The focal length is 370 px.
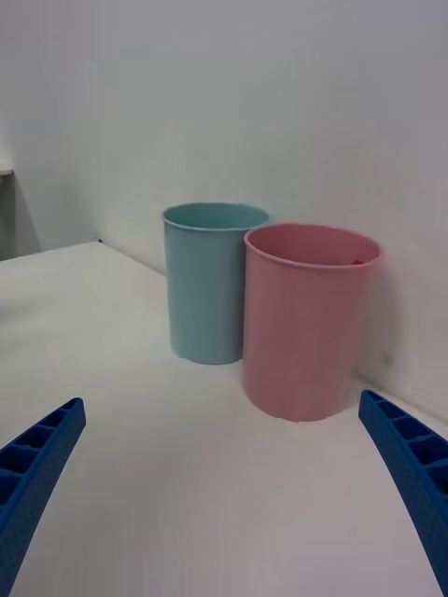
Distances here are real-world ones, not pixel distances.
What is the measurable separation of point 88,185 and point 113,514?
2.988ft

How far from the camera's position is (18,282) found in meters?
0.832

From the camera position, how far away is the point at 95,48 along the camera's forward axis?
0.813 meters

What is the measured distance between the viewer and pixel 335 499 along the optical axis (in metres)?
0.382

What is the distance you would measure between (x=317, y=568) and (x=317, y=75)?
0.554 m

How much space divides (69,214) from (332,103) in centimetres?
97.5

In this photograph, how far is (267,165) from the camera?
1.876ft

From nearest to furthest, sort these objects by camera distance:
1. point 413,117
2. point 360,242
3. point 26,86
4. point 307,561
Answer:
point 307,561 → point 413,117 → point 360,242 → point 26,86

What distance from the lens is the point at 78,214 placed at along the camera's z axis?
45.33 inches

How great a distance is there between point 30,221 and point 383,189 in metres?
1.485

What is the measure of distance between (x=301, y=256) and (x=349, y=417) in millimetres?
229

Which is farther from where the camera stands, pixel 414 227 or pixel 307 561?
pixel 414 227

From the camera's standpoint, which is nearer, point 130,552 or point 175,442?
point 130,552

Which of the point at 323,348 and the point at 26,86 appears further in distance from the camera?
the point at 26,86

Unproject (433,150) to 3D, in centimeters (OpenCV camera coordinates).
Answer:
(23.7, -16.7, 40.2)

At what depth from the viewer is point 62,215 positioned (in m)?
1.252

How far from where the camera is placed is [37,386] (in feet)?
1.724

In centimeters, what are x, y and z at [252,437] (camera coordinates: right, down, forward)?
(4.0, 16.9, 45.4)

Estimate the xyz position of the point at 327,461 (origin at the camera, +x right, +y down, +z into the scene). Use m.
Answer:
(0.125, 0.187, 0.425)

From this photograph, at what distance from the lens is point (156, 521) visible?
0.356 m

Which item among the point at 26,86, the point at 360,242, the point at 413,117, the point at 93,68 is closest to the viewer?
the point at 413,117

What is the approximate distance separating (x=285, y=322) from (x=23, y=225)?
5.117 feet

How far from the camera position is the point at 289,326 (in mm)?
422
